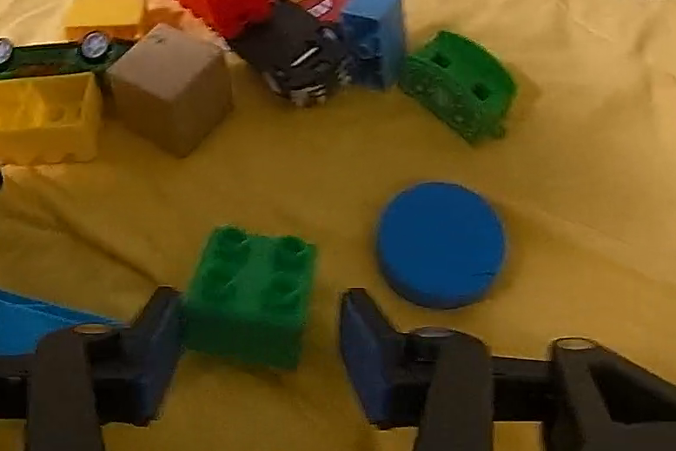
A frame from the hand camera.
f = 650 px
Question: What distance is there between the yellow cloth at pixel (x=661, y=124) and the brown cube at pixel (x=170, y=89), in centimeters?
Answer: approx 17.6 centimeters

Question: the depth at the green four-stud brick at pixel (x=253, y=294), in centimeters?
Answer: 16.4 centimeters.

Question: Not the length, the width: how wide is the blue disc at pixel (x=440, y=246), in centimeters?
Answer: Looks like 4.0 centimeters.

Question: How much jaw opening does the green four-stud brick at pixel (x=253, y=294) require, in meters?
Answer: roughly 0.032 meters

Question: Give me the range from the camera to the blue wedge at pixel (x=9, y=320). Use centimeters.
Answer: It's roughly 14.6 centimeters from the lens.

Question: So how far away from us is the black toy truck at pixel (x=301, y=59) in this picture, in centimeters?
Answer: It's roughly 21.9 centimeters from the lens.

